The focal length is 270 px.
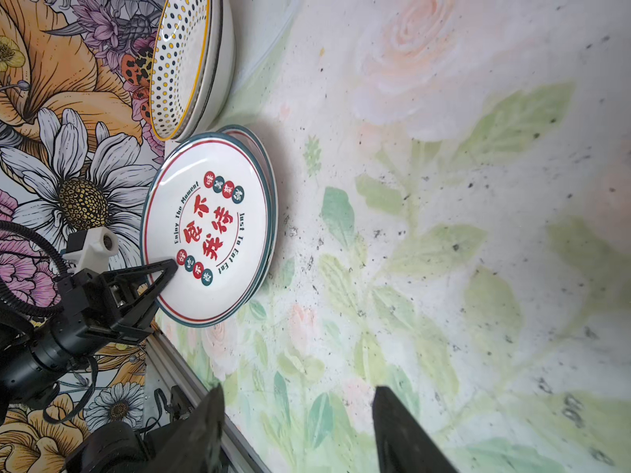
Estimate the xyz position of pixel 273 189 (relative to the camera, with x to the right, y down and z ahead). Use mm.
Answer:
(-41, -41, 249)

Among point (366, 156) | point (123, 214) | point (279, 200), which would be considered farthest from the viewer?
point (123, 214)

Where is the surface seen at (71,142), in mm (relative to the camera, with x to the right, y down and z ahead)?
(-473, -171, 491)

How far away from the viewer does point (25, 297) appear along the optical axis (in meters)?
0.46

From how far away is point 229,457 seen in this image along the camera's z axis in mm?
313

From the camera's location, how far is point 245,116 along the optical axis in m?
0.33

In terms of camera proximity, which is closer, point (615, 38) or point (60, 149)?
point (615, 38)

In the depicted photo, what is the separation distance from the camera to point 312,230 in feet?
0.79

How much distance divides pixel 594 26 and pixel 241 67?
1.055ft

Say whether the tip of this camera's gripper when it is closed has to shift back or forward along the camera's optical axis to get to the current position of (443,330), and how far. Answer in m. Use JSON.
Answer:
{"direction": "forward", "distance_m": 0.071}

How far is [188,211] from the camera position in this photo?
326 millimetres

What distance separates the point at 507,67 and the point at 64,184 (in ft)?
2.22

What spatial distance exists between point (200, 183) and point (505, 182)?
29.6cm

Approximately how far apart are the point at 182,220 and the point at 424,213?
0.28 metres

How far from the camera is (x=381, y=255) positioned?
0.634ft

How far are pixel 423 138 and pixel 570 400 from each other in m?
0.15

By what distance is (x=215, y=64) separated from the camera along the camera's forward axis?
0.30 meters

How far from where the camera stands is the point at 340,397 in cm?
21.1

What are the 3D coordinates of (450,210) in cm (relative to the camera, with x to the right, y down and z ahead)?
(8.0, -1.4, 16.4)

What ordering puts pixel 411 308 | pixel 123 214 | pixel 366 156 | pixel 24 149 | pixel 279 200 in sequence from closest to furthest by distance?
pixel 411 308 → pixel 366 156 → pixel 279 200 → pixel 24 149 → pixel 123 214

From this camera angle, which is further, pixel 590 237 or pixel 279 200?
pixel 279 200

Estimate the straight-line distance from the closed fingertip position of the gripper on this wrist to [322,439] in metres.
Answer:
0.17

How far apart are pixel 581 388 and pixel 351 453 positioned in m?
0.15

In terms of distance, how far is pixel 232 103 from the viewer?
0.35 meters

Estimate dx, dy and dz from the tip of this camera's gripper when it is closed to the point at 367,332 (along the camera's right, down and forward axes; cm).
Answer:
(4.5, 1.3, 10.7)

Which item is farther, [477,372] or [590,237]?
[477,372]

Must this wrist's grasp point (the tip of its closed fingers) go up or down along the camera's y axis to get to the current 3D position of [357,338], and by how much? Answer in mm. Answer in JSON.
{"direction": "down", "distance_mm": 19}
